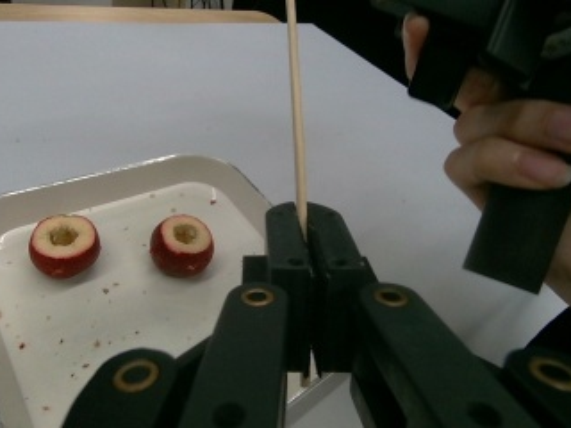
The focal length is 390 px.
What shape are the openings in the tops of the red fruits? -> Roughly round
For the spot at (509, 273) and the spot at (298, 273), how much farther from the camera is the first? A rough figure will do. Reply in plain English. -> The gap is 6 cm.
camera to the white tray located at (102, 175) distance pls
A rough figure will do. Reply in plain English. -> 20 cm.
The spot at (88, 341) — depth? A rough figure will do. Reply in plain English. -> It's 16 cm away.
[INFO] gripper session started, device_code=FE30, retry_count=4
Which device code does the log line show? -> The log line shows the device code FE30.
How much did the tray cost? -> Can't tell from the photo
Compared with the spot at (88, 252), is the spot at (43, 400) closer to the camera? True or false? -> true
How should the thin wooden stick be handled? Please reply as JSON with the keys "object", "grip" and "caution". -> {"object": "thin wooden stick", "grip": "hold it firmly but gently between the jaws", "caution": "avoid bending it, as it could snap"}
